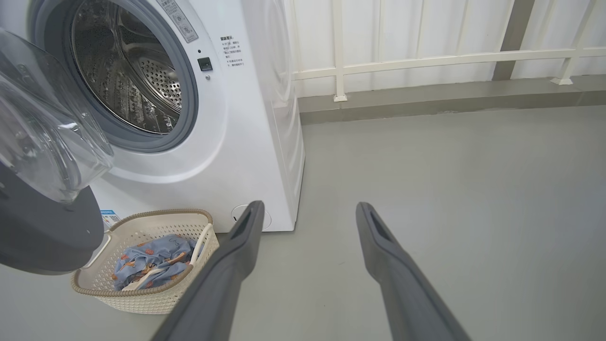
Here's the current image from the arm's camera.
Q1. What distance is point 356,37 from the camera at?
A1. About 1.077 m

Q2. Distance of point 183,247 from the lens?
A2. About 0.566 m

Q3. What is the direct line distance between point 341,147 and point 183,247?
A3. About 0.661 m

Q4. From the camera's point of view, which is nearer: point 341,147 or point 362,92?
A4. Point 341,147

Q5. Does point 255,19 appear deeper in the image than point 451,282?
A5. No

